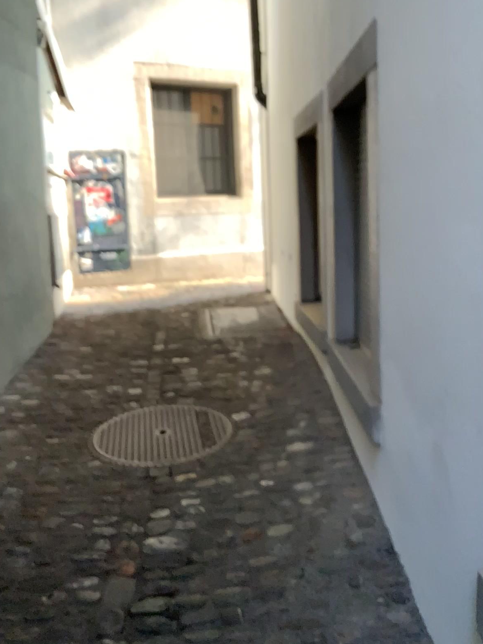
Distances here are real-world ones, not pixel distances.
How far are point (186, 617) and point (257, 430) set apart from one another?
4.43 feet

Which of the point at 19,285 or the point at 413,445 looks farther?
the point at 19,285

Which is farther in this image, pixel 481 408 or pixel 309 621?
pixel 309 621

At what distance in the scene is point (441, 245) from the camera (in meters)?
1.51

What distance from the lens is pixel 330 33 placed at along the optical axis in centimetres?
295

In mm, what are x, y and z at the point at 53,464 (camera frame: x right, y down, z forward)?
(-832, 630, 2965)

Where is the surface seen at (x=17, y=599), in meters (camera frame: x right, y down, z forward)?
(-0.68, 0.84, 2.05)

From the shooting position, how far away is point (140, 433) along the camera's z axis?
3.28m

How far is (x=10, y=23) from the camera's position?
4322 millimetres

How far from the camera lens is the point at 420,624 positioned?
1.84m

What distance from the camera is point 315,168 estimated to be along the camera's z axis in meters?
3.97

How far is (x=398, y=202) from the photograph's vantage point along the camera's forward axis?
189cm

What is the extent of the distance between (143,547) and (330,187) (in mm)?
1991

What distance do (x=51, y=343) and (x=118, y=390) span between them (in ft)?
3.62

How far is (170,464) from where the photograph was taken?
294 cm

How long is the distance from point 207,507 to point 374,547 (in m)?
0.67

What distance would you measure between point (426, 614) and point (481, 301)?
38.5 inches

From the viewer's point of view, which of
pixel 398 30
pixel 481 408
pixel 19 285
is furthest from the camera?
pixel 19 285

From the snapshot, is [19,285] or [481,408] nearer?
[481,408]

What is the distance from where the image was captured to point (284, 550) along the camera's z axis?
88.0 inches

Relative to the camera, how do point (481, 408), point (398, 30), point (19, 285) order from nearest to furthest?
point (481, 408)
point (398, 30)
point (19, 285)

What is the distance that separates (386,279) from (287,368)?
2049 millimetres

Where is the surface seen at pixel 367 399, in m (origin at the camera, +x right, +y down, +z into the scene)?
(0.47, 0.29, 2.46)
